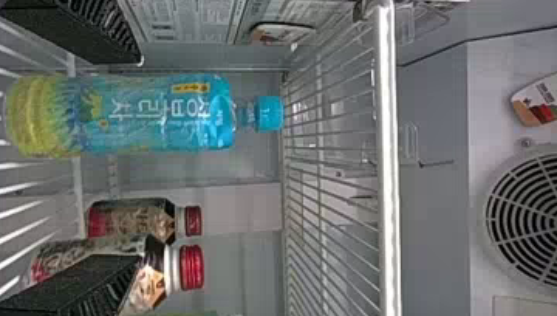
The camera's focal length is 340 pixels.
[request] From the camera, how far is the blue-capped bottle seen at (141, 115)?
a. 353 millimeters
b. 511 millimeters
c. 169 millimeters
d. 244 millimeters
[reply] d
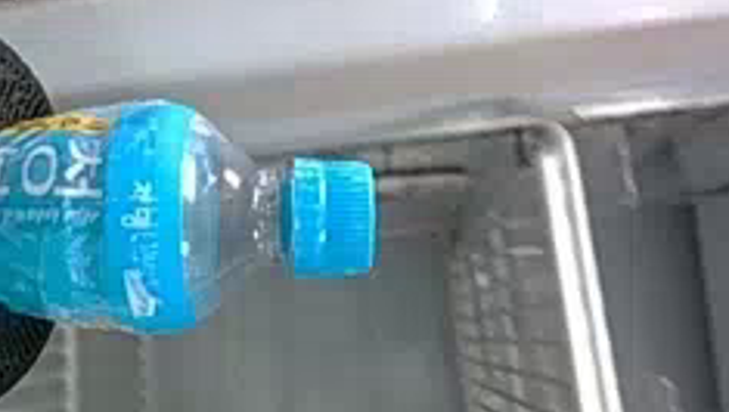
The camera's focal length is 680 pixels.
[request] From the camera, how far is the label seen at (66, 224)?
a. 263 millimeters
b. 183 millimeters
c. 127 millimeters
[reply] c
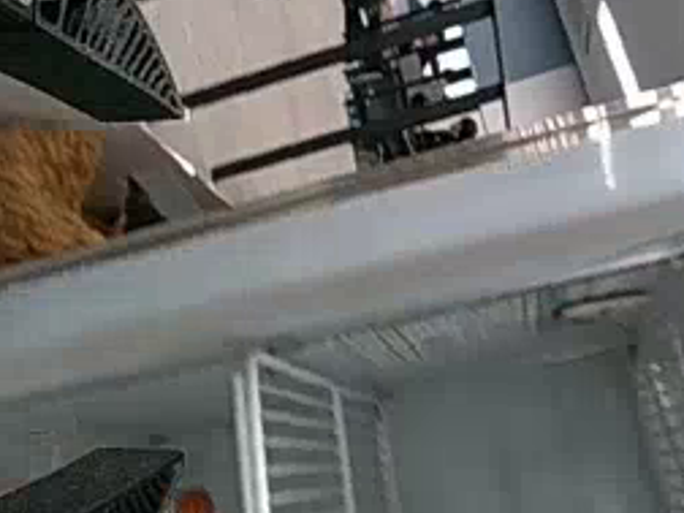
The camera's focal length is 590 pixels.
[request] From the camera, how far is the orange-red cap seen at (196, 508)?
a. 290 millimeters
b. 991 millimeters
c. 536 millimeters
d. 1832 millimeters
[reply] c
